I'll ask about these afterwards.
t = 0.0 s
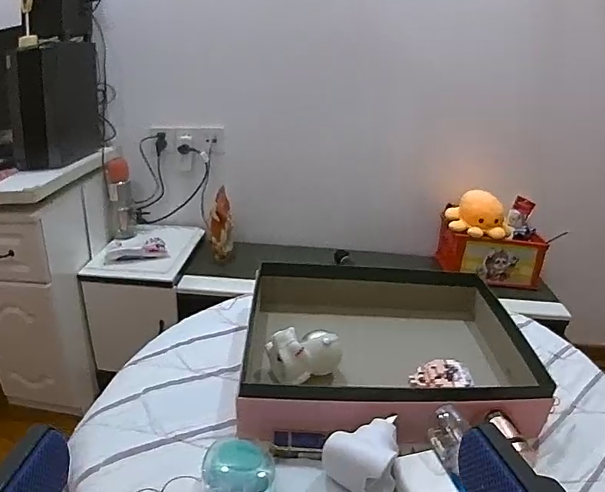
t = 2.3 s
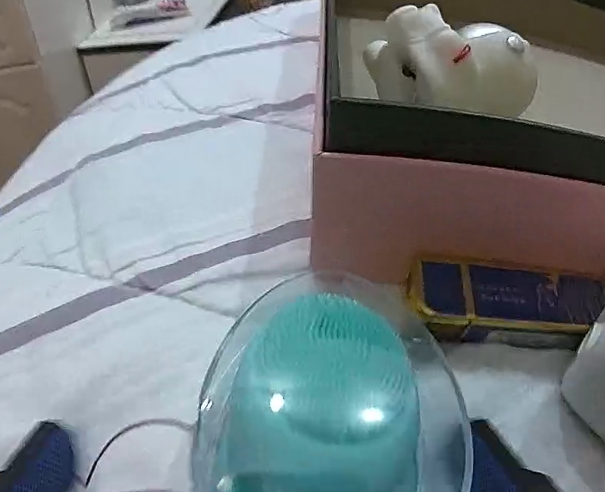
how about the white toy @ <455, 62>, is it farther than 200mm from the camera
No
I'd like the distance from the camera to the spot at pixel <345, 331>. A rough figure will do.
99mm
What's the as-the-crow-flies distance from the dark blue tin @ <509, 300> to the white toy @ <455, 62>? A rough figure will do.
88mm
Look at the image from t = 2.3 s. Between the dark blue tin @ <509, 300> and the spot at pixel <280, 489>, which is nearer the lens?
The spot at pixel <280, 489>
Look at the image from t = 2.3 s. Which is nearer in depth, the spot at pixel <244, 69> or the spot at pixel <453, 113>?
The spot at pixel <453, 113>
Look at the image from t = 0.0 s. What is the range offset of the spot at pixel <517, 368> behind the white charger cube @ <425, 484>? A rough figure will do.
129mm
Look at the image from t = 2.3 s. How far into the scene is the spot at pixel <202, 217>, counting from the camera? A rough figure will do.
152mm
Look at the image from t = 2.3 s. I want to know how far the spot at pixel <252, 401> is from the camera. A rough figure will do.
86mm
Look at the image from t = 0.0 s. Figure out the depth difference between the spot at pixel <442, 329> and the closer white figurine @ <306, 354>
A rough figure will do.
122mm
